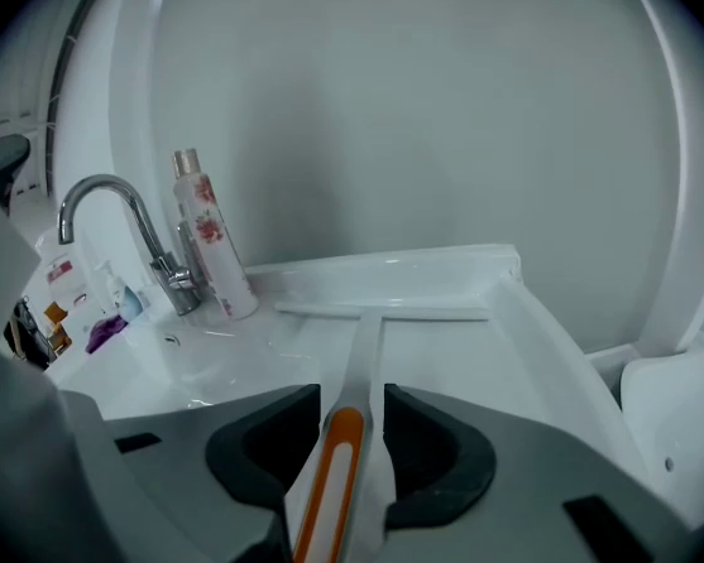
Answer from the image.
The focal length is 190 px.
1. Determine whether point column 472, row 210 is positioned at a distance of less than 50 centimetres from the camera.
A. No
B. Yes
B. Yes
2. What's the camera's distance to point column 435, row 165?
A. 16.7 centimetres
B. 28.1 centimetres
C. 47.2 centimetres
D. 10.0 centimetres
B. 28.1 centimetres
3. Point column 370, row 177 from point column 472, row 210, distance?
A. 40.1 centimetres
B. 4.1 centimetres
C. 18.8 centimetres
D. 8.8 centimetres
C. 18.8 centimetres
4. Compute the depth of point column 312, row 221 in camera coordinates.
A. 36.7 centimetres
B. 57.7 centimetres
A. 36.7 centimetres
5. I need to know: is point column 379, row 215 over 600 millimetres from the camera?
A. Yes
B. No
B. No
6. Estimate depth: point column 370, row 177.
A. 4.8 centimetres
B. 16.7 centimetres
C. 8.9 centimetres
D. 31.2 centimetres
D. 31.2 centimetres
